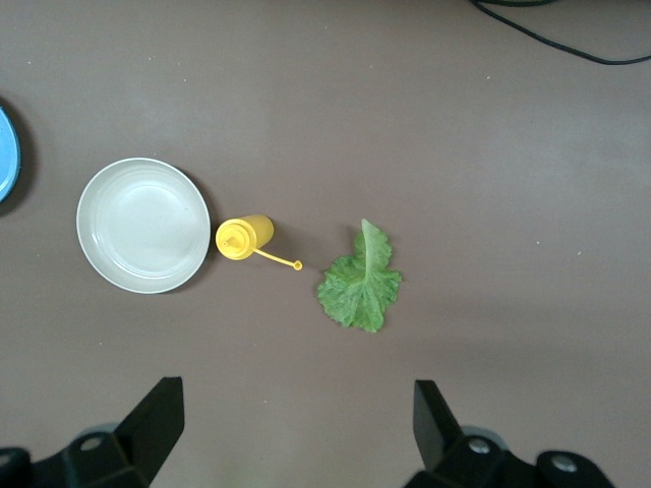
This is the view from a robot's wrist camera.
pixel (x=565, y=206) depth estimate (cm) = 57.5
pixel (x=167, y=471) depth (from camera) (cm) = 65.2
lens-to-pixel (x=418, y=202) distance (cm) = 58.0
